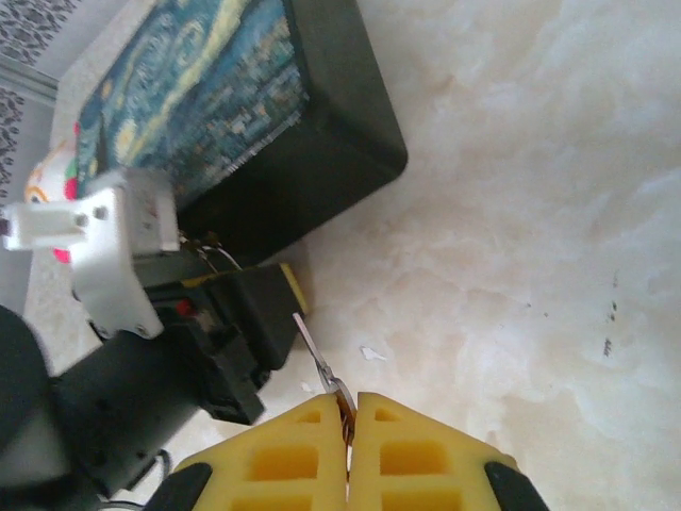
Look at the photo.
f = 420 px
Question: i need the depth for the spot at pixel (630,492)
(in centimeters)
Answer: 15.0 cm

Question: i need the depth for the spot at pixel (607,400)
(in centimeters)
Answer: 15.9 cm

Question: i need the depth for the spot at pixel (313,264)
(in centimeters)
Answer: 27.1 cm

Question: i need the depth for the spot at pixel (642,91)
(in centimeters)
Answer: 16.9 cm

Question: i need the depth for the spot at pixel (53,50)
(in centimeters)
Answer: 69.3 cm

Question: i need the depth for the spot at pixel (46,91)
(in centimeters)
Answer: 76.7 cm

